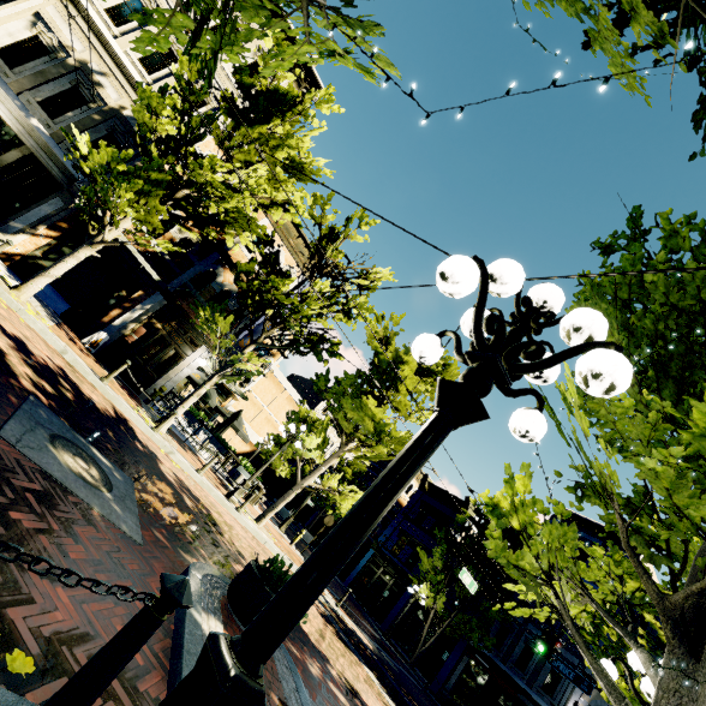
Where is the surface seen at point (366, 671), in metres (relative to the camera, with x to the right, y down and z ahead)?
(0.37, 8.84, 10.84)

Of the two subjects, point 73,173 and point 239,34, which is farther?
point 73,173

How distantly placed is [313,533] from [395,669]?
893 inches

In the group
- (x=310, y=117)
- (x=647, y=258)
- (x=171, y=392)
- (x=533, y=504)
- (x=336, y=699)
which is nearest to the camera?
(x=533, y=504)

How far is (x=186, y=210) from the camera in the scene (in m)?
12.7

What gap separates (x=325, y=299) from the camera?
1572 cm

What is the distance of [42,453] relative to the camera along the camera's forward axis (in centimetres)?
435

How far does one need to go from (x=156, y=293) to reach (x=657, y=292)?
15388mm

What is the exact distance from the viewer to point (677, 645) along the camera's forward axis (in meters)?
3.21

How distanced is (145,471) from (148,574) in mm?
3861

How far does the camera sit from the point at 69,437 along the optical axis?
17.9 ft

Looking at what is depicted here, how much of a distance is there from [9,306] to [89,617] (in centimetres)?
910

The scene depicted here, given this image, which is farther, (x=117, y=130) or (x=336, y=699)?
(x=117, y=130)

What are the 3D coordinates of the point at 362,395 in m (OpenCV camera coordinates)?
(0.32, 1.57, 14.34)

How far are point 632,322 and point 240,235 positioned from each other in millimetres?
11449

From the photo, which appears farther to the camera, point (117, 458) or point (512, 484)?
point (117, 458)

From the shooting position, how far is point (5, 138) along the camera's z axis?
39.0 feet

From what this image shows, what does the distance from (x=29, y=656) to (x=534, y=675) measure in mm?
27637

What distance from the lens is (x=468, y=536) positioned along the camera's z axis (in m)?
24.4

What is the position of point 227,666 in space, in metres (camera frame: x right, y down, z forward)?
(-0.53, 1.31, 1.62)

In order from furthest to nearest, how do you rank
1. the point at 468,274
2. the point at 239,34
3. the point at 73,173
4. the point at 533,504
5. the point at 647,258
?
the point at 73,173 > the point at 647,258 > the point at 533,504 > the point at 239,34 > the point at 468,274

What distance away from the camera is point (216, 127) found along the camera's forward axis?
454 inches

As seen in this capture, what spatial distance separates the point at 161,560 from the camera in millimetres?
4897
